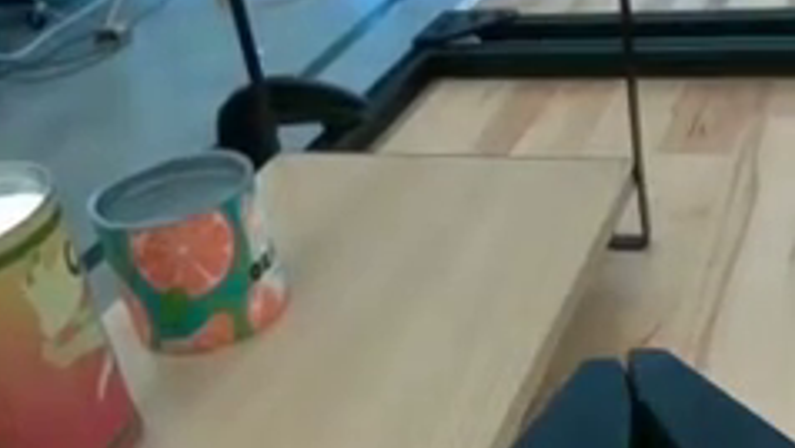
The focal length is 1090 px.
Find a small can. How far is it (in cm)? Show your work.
Pixel: (178, 215)
Endpoints: (161, 164), (228, 342)
Span in the image = √((228 - 161)² + (342 - 164)²) = 190 px
Physical span ≈ 7.8 cm
Distance from the camera = focal length · physical span / span in the image = 1090 · 7.8 / 190 = 44.7 cm
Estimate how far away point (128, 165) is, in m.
2.725
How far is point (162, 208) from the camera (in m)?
0.417
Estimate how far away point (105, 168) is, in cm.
272.5
